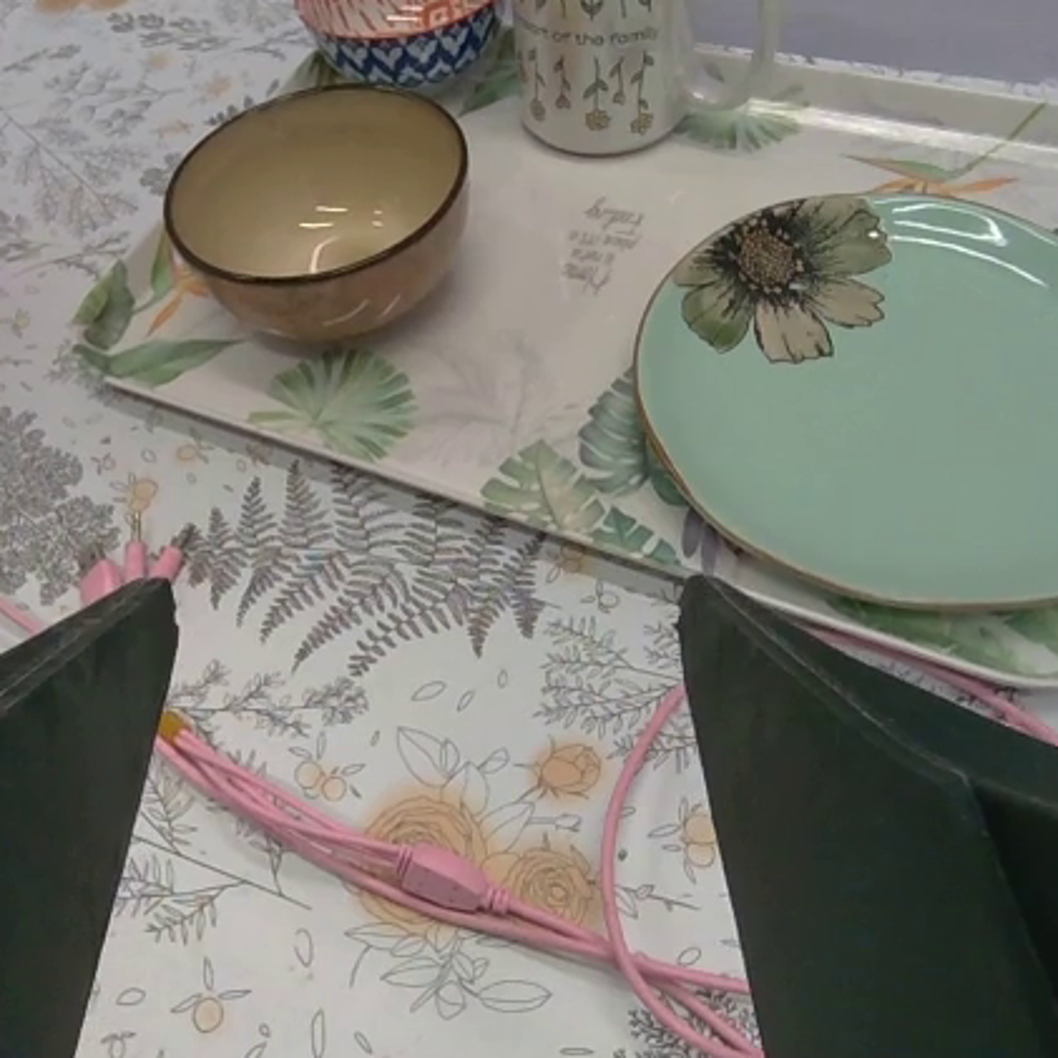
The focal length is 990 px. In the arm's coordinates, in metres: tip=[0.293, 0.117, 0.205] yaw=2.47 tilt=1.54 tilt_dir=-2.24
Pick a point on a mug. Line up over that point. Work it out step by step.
Mug: pixel (614, 11)
Where the gripper would land: (517, 924)
Error right in the image ~ 0.067 m
Error up in the image ~ 0.350 m
Image right, in the arm's axes = (cos(yaw), sin(yaw)) = (cos(2.47), sin(2.47)) = (-0.783, 0.622)
Image up, in the arm's axes = (-sin(yaw), cos(yaw)) = (-0.622, -0.783)
Move = error right * image right + error up * image up = 0.067 * (-0.783, 0.622) + 0.350 * (-0.622, -0.783) = (-0.270, -0.232) m
Target = tip + move = (0.293, 0.117) + (-0.270, -0.232) = (0.023, -0.115) m
Distance to move = sqrt((-0.270)**2 + (-0.232)**2) = 0.356 m
Already lined up (within 0.02 m)? 0.356 >= 0.02, so no
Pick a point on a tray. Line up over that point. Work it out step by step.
Tray: pixel (496, 343)
Where the gripper would land: (517, 924)
Error right in the image ~ 0.003 m
Error up in the image ~ 0.234 m
Image right, in the arm's axes = (cos(yaw), sin(yaw)) = (cos(2.47), sin(2.47)) = (-0.783, 0.622)
Image up, in the arm's axes = (-sin(yaw), cos(yaw)) = (-0.622, -0.783)
Move = error right * image right + error up * image up = 0.003 * (-0.783, 0.622) + 0.234 * (-0.622, -0.783) = (-0.148, -0.181) m
Target = tip + move = (0.293, 0.117) + (-0.148, -0.181) = (0.145, -0.064) m
Distance to move = sqrt((-0.148)**2 + (-0.181)**2) = 0.234 m
Already lined up (within 0.02 m)? 0.234 >= 0.02, so no
